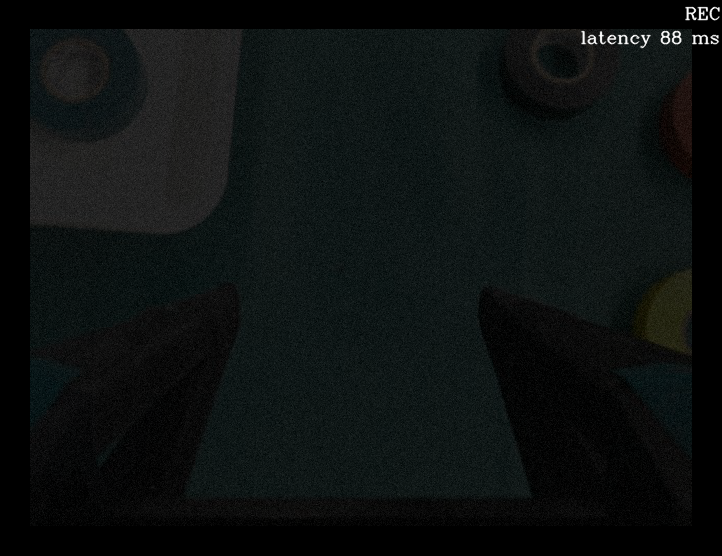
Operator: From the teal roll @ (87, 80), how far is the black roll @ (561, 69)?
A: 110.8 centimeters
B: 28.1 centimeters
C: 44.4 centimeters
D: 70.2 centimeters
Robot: B
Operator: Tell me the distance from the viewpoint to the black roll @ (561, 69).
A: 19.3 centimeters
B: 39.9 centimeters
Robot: B
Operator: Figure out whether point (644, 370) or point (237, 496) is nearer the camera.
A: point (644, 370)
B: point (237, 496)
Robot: A
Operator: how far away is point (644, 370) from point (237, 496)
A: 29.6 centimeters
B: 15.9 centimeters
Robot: A
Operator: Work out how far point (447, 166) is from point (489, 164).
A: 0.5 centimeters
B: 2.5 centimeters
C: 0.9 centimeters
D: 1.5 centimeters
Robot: B
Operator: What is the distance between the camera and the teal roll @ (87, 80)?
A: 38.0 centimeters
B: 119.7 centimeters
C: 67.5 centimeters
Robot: A
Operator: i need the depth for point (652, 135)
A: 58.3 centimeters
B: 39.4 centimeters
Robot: B
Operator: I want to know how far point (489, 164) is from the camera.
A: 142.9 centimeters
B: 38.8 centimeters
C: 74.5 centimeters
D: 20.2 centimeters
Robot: B
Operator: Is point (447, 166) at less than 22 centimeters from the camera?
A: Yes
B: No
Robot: B
